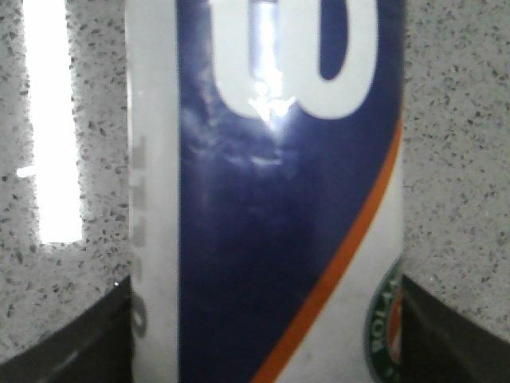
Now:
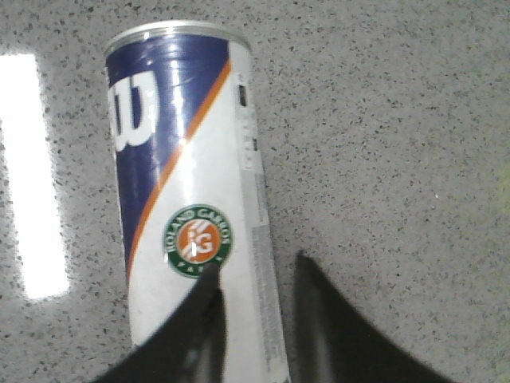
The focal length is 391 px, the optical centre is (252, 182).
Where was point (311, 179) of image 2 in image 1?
hidden
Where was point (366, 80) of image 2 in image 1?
[465, 37]
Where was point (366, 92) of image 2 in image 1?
[461, 57]
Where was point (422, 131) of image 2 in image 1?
out of view
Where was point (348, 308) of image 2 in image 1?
on the gripper
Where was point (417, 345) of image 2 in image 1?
out of view
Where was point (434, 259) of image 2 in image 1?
out of view
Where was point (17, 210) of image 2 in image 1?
out of view
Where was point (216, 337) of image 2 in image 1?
on the gripper
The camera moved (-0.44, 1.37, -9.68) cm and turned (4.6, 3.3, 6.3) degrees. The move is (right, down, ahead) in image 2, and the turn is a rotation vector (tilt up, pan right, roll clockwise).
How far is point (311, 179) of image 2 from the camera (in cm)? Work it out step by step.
Same point in image 1: hidden, so can't triangulate
Estimated depth ≈ 26.4 cm
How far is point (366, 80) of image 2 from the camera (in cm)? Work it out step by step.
Same point in image 1: (465, 37)
Lens distortion: small
With the camera's turn undone = (465, 37) rotated by (-4.6, -3.3, -6.3) degrees = (417, 55)
Parallax in x = 417 - 366 = 51 px
Pixels from centre = 417 - 252 = 165 px
Depth = (focal length × move right - pixels from centre × move ahead) / parallax = (391 × (-0.44) - 165 × (-9.68)) / 51 = (-172.04 - (-1597.2)) / 51 = 1425.16 / 51 = 27.9 cm
